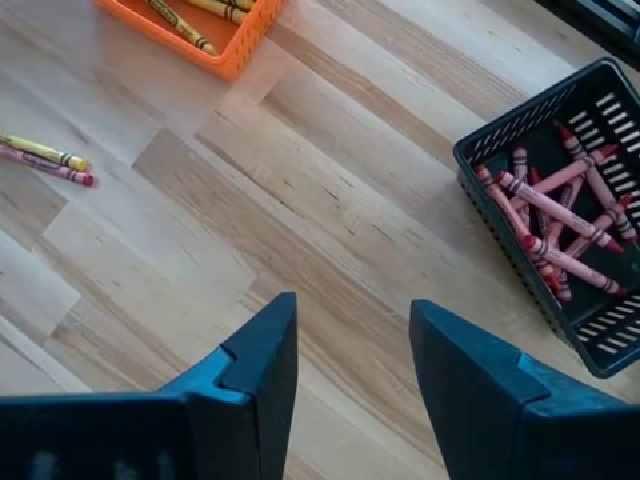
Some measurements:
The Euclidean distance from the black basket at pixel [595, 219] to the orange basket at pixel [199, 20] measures 31.1 cm.
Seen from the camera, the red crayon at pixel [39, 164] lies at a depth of 30.1 cm.
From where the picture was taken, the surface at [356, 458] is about 28.1 cm away.
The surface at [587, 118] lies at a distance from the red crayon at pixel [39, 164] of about 37.3 cm.
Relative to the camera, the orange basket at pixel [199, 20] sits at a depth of 31.2 cm.
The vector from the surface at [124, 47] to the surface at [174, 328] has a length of 20.5 cm.
